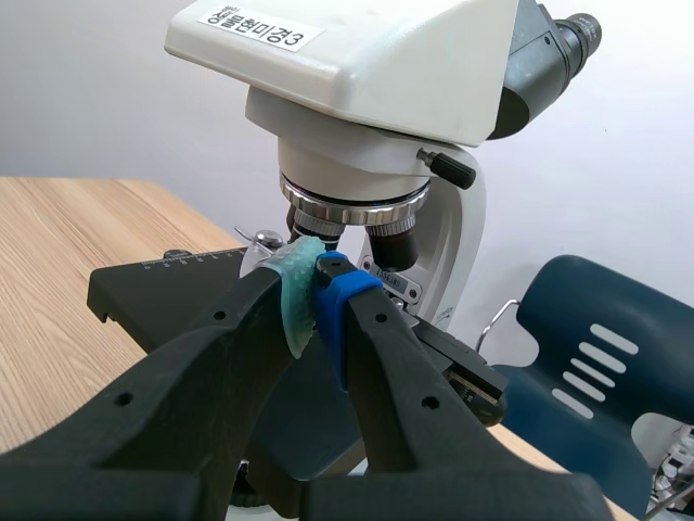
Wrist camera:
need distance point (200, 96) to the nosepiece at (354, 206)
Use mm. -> Roughly 1044 mm.
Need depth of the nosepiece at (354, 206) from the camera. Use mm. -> I'd estimate 169 mm.
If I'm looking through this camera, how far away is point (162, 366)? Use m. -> Maybe 0.072 m.
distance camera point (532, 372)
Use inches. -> About 45.9 in.
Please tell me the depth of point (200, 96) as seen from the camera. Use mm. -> Estimated at 1058 mm.
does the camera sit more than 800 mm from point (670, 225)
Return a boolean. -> true
